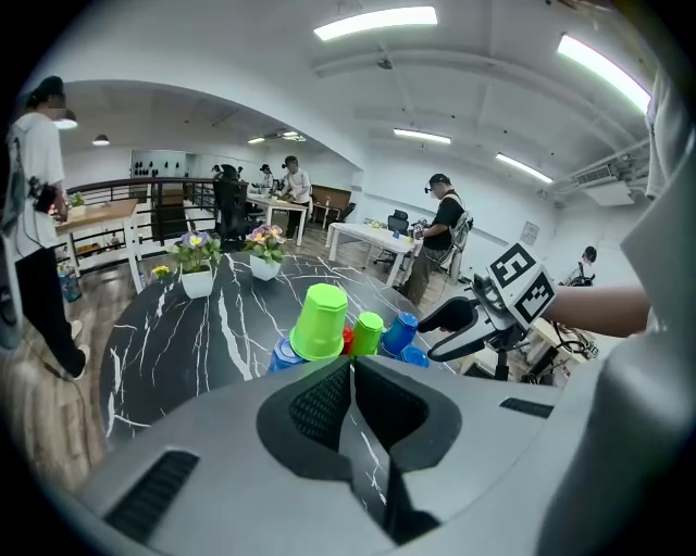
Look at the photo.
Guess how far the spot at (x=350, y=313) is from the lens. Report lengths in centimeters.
42.2 centimeters.
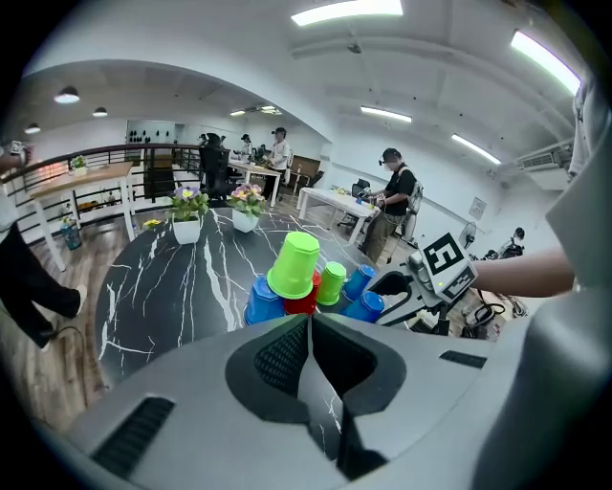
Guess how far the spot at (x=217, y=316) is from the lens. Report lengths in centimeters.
20.7 centimeters.
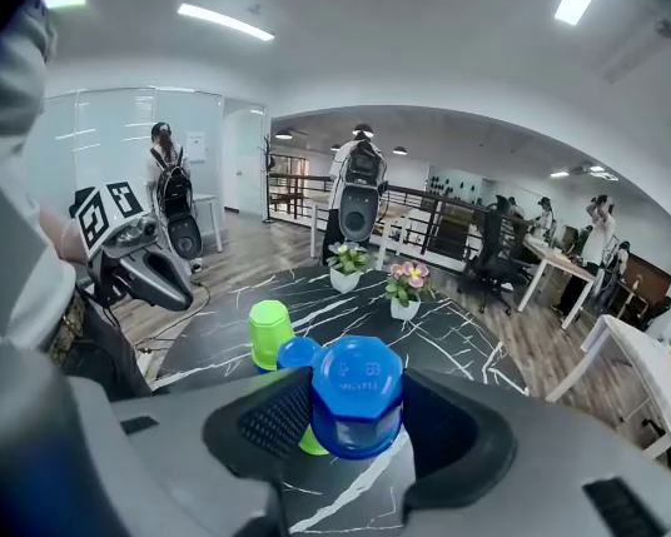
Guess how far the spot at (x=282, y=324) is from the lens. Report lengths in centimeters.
23.3 centimeters.
